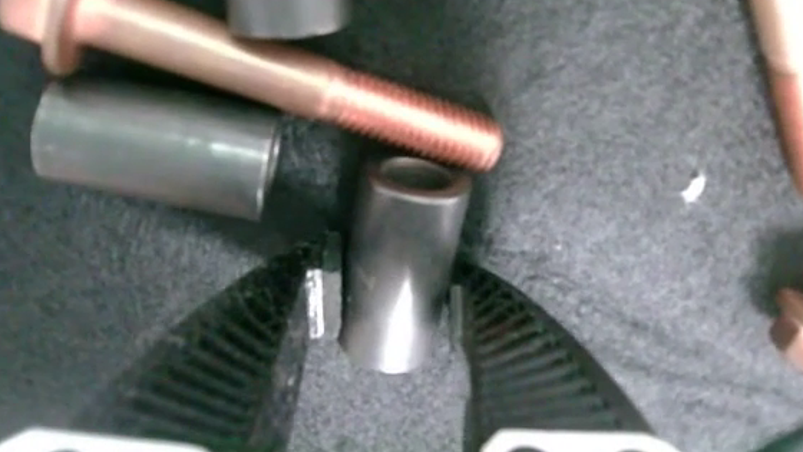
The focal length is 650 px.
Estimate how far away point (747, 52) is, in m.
0.127
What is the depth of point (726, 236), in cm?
14.2
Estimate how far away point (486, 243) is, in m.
0.146
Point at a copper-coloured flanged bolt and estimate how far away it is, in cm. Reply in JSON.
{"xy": [235, 55], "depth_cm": 11.8}
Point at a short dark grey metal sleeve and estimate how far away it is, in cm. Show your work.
Location: (399, 256)
Endpoints: (373, 369), (421, 159)
Span in pixels = √((421 − 373)² + (369 − 159)²) = 215 px
Real span ≈ 4.2 cm
Distance from the camera = focal length × real span ÷ span in pixels = 650 × 4.2 ÷ 215 = 12.7 cm
